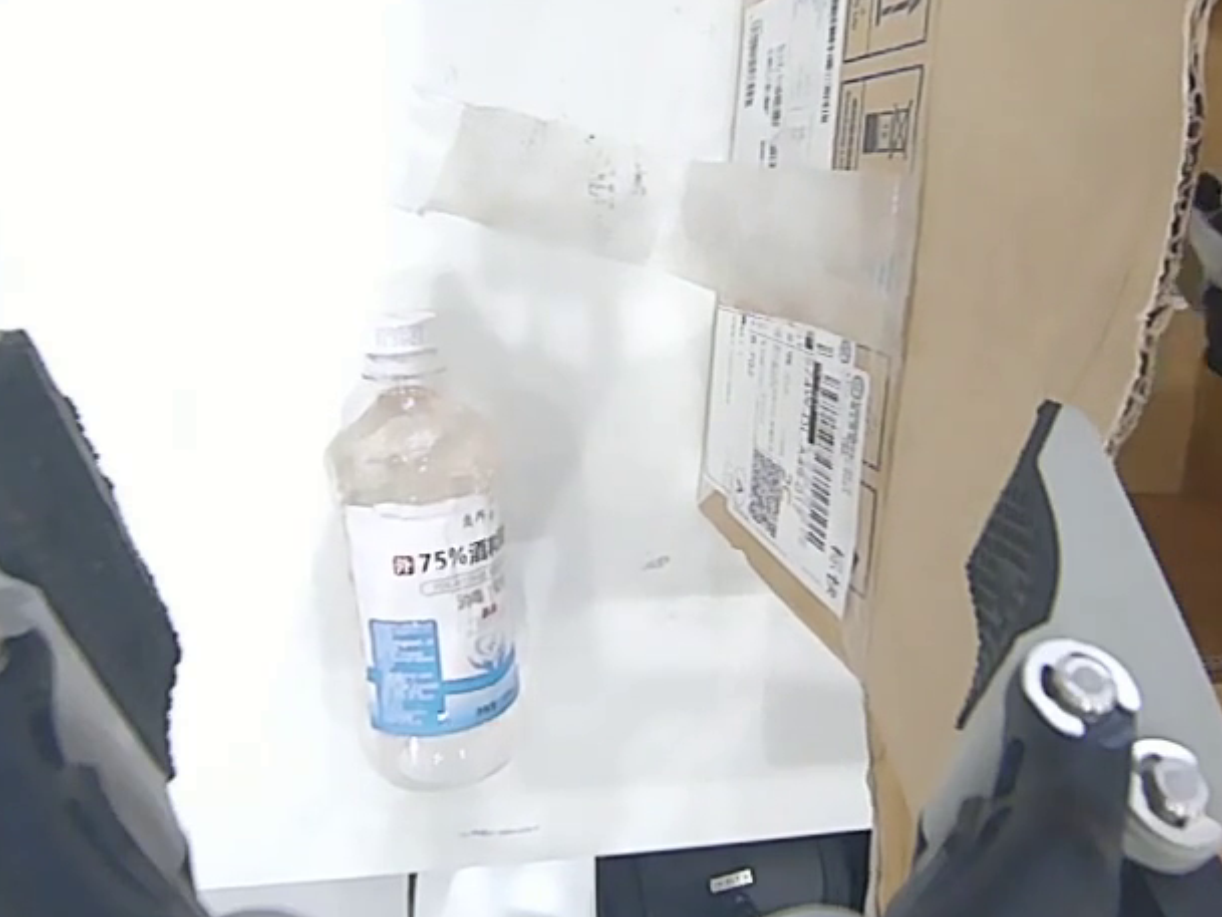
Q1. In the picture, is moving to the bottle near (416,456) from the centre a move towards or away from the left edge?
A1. towards

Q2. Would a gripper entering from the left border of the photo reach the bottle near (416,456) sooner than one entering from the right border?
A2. yes

